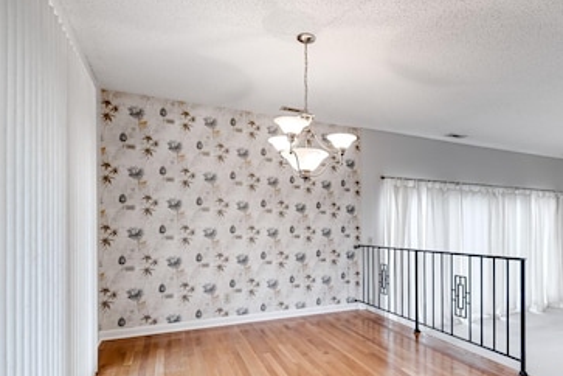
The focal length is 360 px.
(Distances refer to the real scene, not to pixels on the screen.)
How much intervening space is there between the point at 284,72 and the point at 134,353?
274 cm

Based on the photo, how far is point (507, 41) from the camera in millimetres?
2349

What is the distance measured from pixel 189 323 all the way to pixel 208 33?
2856 millimetres

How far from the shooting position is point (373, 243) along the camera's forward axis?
468cm

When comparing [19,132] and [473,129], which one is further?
[473,129]

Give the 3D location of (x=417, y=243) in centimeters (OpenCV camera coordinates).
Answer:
(188, 75, 462)

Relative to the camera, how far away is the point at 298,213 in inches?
176

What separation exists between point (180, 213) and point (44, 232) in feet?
7.17

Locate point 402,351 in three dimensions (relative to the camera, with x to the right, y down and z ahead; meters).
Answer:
(1.07, 1.44, 2.92)

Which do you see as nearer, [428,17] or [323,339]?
[428,17]

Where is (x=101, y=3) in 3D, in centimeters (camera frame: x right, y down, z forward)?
(-97, -103, 245)

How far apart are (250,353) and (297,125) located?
2.01 metres

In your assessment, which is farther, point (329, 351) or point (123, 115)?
point (123, 115)

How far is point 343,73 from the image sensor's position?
3120 millimetres

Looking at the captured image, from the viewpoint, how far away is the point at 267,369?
9.11 feet

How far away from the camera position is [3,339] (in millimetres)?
1470

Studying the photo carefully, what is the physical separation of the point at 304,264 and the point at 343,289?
2.10 ft

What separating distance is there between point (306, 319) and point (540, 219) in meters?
4.33

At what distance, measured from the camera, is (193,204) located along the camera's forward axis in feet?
13.6

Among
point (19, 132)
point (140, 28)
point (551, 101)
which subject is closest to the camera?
point (19, 132)

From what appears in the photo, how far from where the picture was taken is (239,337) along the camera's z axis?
3619 millimetres

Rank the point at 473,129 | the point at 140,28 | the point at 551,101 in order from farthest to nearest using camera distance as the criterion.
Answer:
1. the point at 473,129
2. the point at 551,101
3. the point at 140,28

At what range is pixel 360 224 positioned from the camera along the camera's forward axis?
4.66m
